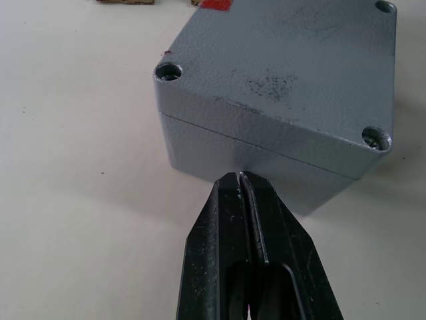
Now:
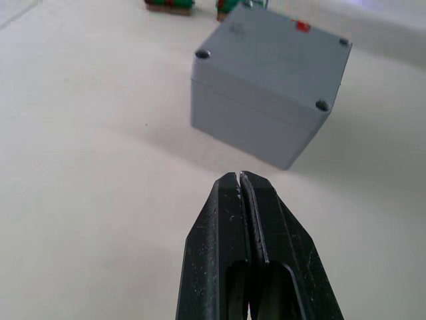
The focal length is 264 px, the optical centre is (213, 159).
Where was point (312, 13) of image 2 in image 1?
out of view
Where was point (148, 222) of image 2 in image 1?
out of view
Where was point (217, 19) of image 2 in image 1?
[192, 2]
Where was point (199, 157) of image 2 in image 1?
[182, 213]
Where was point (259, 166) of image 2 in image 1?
hidden
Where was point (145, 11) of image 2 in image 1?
[94, 5]
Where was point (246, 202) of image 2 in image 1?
on the gripper
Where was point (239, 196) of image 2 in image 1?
on the gripper
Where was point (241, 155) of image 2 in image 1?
hidden
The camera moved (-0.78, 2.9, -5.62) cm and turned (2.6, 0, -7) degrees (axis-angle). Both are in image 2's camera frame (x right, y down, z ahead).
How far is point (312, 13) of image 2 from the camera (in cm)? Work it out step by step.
Match in image 1: out of view, so can't triangulate
Depth ≈ 28.0 cm
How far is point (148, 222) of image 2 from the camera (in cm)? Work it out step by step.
Match in image 1: out of view, so can't triangulate
Depth ≈ 14.7 cm
